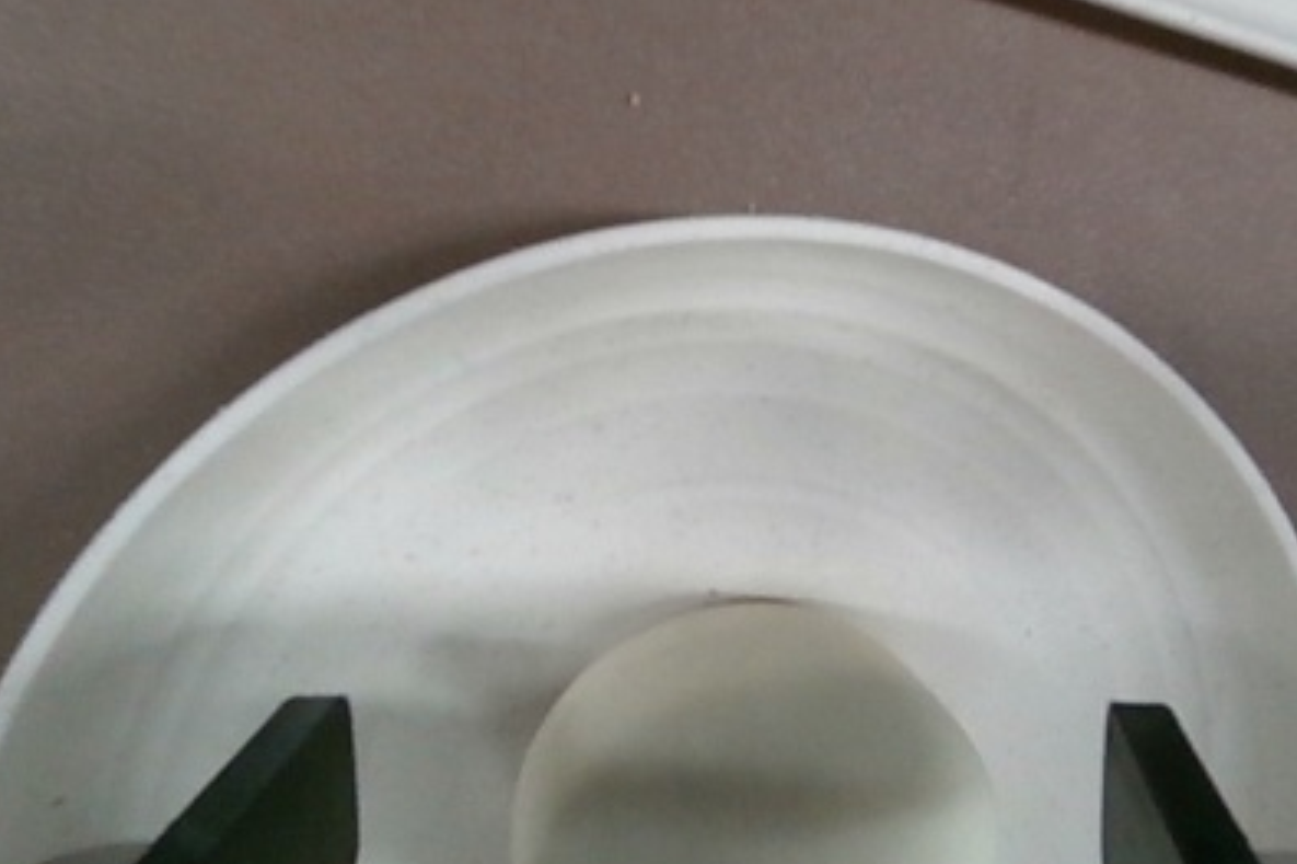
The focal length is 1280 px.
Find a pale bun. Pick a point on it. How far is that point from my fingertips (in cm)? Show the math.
Where the fingertips would meet: at (728, 778), depth ≈ 16.4 cm
Pale bun: at (750, 813), depth ≈ 16.7 cm
Ahead = object depth − fingertip depth = 16.7 − 16.4 = 0.3 cm
Right of the fingertips ≈ 0.3 cm
Down from the fingertips ≈ 0.6 cm
Straight-line distance = √(ahead² + right² + down²) = √(0.3² + 0.3² + 0.6²) = 0.7 cm
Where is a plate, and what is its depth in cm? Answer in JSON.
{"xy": [737, 386], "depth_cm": 18.2}
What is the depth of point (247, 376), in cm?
17.2
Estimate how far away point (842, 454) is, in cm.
18.8
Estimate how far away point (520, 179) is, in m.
0.180
